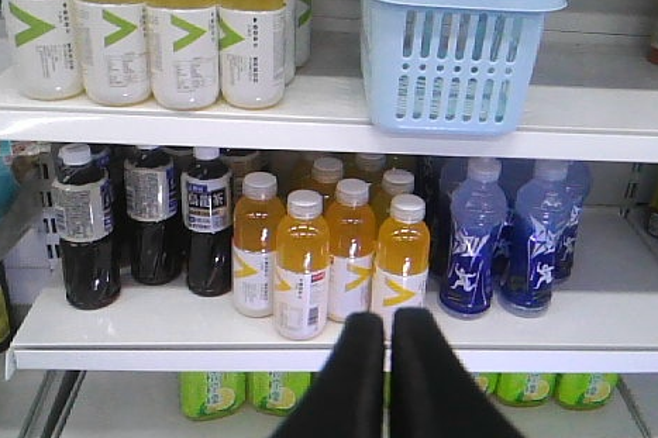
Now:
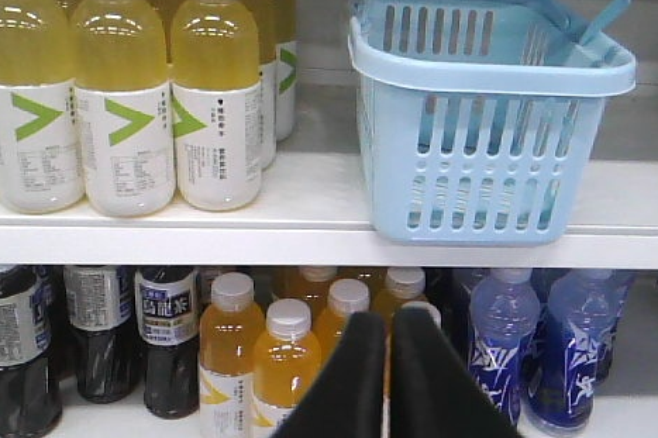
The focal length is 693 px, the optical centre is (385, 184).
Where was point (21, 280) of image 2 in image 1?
[94, 173]
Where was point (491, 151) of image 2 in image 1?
[457, 56]
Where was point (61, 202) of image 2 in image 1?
[134, 97]
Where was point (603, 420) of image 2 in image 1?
[562, 306]
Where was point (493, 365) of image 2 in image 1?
[469, 252]
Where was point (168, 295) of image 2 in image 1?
[208, 189]
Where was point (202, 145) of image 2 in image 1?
[240, 55]
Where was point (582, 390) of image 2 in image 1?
[542, 276]
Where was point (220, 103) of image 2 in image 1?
[254, 21]
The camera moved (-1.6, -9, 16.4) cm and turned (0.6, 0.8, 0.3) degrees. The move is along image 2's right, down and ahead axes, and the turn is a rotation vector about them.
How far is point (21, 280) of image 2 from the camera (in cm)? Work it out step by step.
Same point in image 1: (94, 173)
Lens distortion: small
Without the rotation = (94, 173) rotated by (-0.6, -0.8, -0.3) degrees = (83, 182)
Shift in y = 182 - 280 = -98 px
Pixels from centre = 182 - 184 = -2 px
Depth = (focal length * move down - pixels from centre * move ahead) / shift = (693 * (-9) - (-2) * 16.4) / (-98) = (-6237 - (-32.8)) / (-98) = -6204.2 / (-98) = 63.3 cm
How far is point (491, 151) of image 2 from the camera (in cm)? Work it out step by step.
Same point in image 1: (457, 56)
Lens distortion: small
Without the rotation = (457, 56) rotated by (-0.6, -0.8, -0.3) degrees = (446, 63)
Shift in y = 63 - 151 = -88 px
Pixels from centre = 63 - 184 = -121 px
Depth = (focal length * move down - pixels from centre * move ahead) / shift = (693 * (-9) - (-121) * 16.4) / (-88) = (-6237 - (-1984.4)) / (-88) = -4252.6 / (-88) = 48.3 cm
